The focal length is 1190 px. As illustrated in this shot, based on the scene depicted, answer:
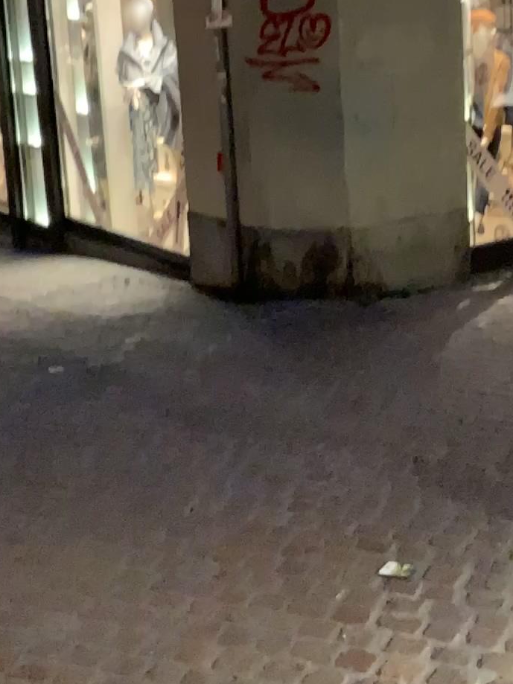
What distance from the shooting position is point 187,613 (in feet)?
10.5

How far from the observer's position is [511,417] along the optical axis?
15.5 ft

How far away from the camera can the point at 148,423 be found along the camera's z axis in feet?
15.6

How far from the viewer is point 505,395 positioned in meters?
4.99

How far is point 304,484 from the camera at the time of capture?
4.11 meters

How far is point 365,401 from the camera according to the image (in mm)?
4987

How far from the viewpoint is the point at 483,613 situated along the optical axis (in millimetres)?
3146

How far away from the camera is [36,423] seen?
477 centimetres

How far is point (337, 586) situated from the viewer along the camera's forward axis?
334 centimetres
